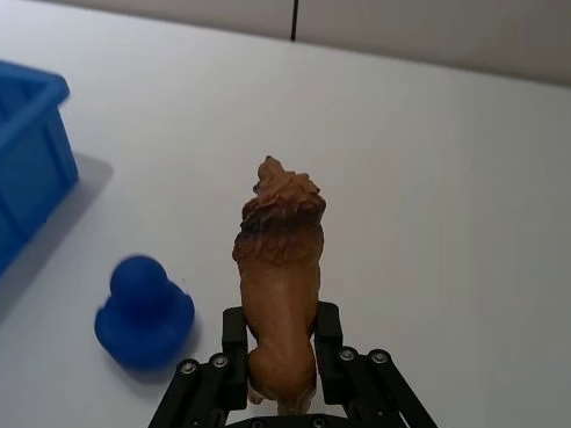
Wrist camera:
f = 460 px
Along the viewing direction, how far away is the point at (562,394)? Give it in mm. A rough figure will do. about 226 millimeters
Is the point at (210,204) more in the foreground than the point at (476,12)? yes
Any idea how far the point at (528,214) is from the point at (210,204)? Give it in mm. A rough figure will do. about 210 millimeters
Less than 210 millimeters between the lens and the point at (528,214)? no
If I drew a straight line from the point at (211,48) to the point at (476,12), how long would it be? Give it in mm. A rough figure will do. about 235 millimeters
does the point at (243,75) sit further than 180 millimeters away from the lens yes
